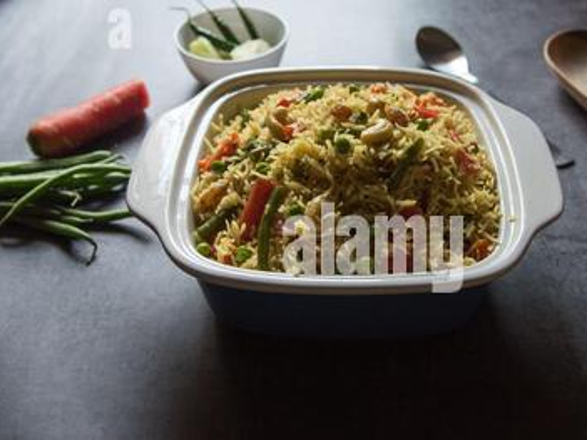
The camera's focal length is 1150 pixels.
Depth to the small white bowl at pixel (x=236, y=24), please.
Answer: 91 cm
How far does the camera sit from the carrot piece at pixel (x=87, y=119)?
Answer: 84 cm
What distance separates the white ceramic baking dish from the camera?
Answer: 62 cm
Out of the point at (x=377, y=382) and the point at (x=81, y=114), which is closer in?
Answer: the point at (x=377, y=382)
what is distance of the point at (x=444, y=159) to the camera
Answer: 69 cm
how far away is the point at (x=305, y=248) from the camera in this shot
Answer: 66 cm
